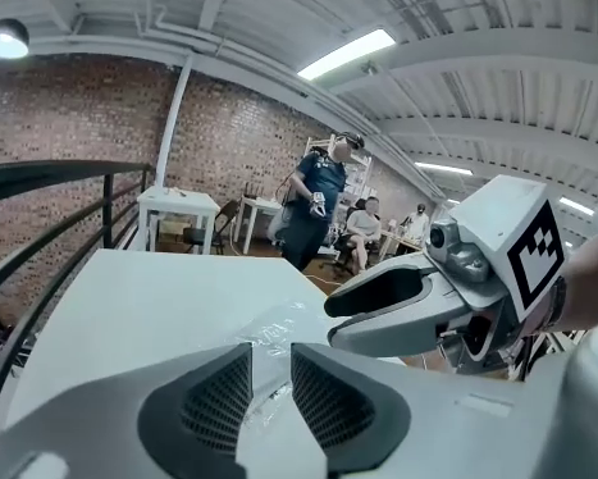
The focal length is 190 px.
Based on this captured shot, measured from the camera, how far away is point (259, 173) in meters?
2.86

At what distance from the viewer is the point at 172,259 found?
45.3 cm

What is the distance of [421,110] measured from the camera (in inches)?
102.15

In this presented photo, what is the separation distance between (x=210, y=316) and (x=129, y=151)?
2770 millimetres

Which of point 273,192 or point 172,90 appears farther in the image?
point 273,192

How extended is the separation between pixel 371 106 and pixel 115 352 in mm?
4171

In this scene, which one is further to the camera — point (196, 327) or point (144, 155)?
point (144, 155)

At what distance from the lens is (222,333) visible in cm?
28.9

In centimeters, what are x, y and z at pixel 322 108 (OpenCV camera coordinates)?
(43.2, -222.2, 298.7)

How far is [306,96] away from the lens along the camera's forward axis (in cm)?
277.6

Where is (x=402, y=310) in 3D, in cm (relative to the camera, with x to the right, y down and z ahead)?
(7.8, 5.1, 13.1)

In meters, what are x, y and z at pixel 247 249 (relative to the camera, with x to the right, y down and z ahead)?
(-0.701, 0.129, 2.588)

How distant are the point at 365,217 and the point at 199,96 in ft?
9.14

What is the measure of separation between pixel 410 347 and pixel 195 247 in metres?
2.17

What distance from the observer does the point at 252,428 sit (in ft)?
0.52

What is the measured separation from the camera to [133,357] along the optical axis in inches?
6.94

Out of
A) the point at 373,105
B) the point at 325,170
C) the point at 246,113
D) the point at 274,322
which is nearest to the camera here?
the point at 274,322

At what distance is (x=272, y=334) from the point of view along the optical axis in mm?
326

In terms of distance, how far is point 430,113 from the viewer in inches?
100.40

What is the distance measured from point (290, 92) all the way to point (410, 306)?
342.9 cm

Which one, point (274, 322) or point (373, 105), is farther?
point (373, 105)

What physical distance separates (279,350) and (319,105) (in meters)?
3.62

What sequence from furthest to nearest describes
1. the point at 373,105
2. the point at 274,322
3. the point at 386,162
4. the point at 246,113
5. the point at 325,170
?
the point at 386,162 → the point at 373,105 → the point at 246,113 → the point at 325,170 → the point at 274,322
